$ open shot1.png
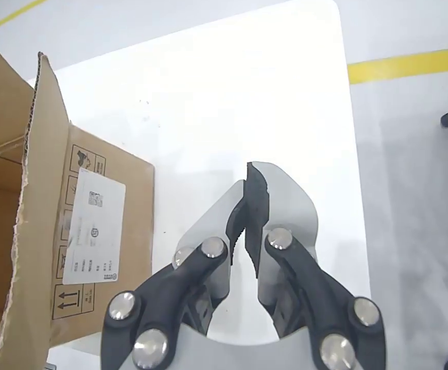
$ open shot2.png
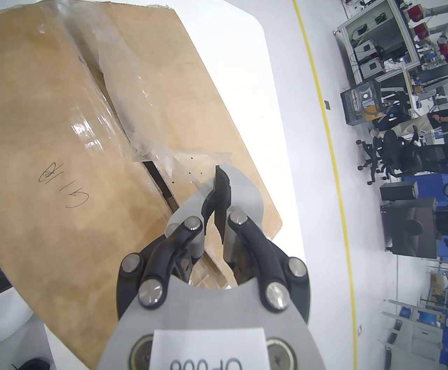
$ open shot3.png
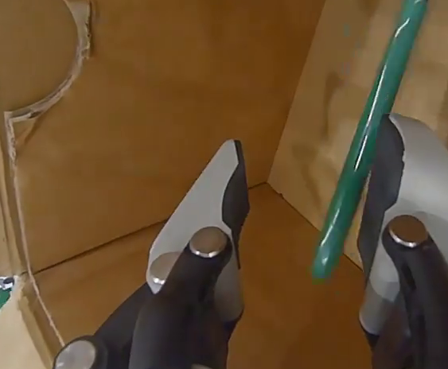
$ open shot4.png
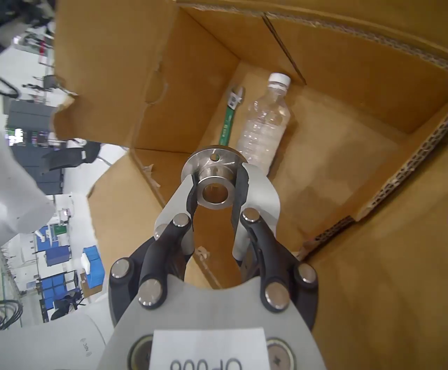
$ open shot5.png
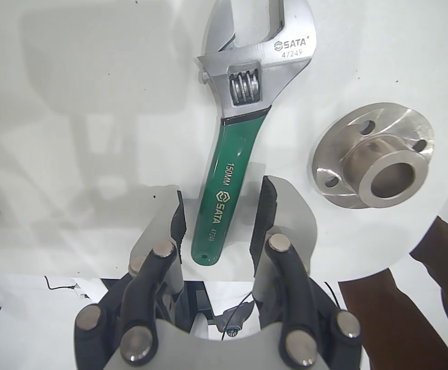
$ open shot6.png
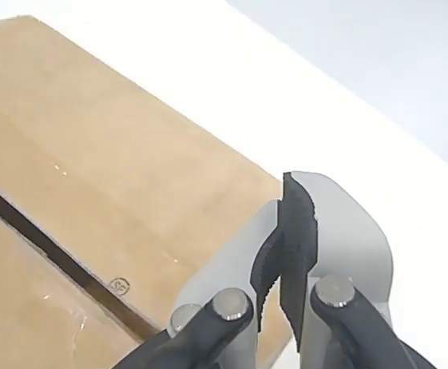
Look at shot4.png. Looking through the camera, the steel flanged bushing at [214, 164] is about 13 centimetres away.
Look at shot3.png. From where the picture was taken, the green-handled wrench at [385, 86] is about 13 centimetres away.
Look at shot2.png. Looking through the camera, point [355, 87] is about 216 centimetres away.
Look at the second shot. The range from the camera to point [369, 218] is 235 centimetres.
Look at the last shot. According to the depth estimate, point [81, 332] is 19 centimetres from the camera.
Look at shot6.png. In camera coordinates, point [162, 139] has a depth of 27 centimetres.
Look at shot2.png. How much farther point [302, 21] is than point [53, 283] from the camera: 189 centimetres.
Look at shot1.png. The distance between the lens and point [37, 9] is 219 centimetres.
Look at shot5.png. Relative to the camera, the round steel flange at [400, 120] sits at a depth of 9 centimetres.
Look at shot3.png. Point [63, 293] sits 19 centimetres from the camera.
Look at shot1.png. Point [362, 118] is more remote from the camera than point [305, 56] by 54 centimetres.
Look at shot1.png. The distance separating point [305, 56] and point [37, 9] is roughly 288 centimetres.
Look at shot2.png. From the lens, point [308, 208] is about 158 centimetres away.
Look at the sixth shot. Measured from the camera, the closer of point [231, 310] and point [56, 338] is point [231, 310].
